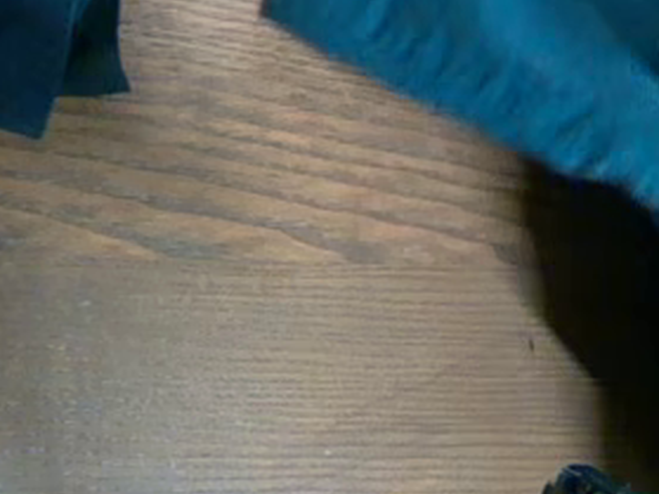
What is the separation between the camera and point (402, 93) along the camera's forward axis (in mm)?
392

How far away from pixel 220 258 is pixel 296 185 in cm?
5.1

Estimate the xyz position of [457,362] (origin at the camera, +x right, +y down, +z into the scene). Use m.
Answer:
(0.056, 0.053, 0.369)

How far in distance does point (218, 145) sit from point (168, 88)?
0.034 meters

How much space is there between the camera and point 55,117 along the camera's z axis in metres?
0.315

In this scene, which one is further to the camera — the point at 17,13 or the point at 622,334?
the point at 622,334

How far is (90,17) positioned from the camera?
11.72 inches

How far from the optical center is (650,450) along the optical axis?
402 millimetres

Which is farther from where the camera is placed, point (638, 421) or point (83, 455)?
point (638, 421)

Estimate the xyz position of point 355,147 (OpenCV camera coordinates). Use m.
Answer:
(0.011, -0.047, 0.373)

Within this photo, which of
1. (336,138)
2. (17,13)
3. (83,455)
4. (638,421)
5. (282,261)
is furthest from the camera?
(638,421)

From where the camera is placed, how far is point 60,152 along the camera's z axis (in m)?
0.313

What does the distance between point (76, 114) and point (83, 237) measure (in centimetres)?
5.5

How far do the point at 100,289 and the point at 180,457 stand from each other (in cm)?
7.6

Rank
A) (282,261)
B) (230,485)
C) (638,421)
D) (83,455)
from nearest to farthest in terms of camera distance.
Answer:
(83,455)
(230,485)
(282,261)
(638,421)

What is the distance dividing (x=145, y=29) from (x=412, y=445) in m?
0.222

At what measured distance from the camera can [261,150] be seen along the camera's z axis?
352 millimetres

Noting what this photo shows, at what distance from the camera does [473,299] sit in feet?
1.249

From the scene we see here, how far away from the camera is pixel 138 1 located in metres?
0.344

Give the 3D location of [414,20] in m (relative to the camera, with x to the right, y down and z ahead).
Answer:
(0.039, -0.111, 0.387)

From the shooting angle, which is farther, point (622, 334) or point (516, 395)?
point (622, 334)

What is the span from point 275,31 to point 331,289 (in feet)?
0.415

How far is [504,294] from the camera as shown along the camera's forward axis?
15.29 inches
